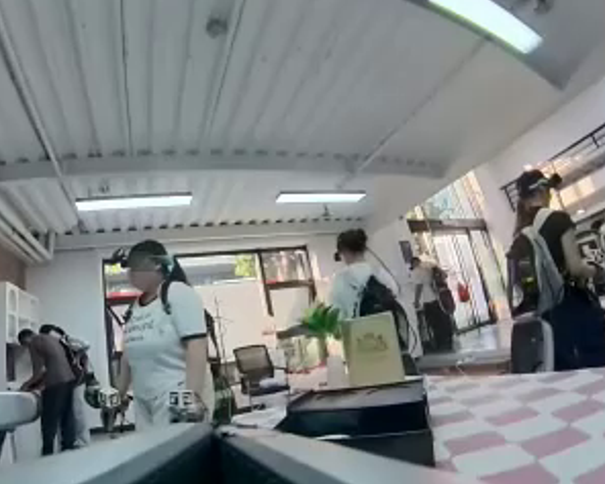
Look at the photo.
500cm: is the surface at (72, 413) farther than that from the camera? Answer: no
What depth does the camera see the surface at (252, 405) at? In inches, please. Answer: 155in, roughly.
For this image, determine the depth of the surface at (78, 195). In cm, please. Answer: 294cm.
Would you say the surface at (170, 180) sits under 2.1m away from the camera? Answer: no
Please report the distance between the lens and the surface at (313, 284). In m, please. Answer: Depth: 5.08m.
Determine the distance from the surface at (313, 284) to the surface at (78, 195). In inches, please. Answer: They're about 146in apart.
